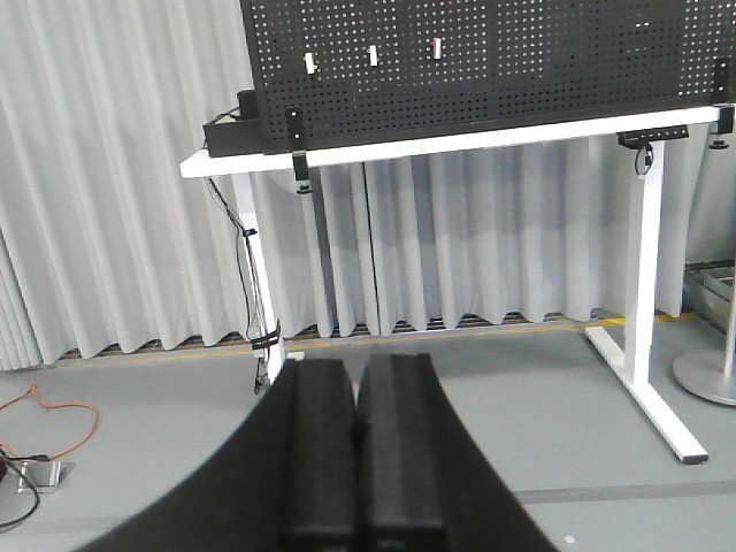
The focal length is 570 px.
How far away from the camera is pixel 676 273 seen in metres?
1.973

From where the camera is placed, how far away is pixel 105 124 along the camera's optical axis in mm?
1888

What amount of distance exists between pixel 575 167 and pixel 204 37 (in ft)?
4.227

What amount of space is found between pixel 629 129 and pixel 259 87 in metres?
0.752

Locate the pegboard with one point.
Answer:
[495, 47]

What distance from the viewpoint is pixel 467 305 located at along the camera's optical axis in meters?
2.123

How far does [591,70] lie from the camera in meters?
1.143

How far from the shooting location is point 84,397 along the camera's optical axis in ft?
6.320

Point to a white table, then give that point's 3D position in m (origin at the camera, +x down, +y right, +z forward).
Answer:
(460,144), at (-0.219, 0.214, 1.158)

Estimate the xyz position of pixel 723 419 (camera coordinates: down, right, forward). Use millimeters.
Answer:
(442, 966, 1493)

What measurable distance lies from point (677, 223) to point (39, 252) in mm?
2242

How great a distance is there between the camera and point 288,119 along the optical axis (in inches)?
46.14

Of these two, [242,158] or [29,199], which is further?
[29,199]

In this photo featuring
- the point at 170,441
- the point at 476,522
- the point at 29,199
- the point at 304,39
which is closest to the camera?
the point at 476,522

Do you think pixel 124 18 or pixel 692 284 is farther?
pixel 692 284

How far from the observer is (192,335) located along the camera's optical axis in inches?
86.52

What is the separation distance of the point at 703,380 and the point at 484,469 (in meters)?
1.851

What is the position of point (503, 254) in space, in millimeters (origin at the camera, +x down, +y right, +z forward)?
(13, 527, 2028)

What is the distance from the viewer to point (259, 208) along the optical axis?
1.953 meters
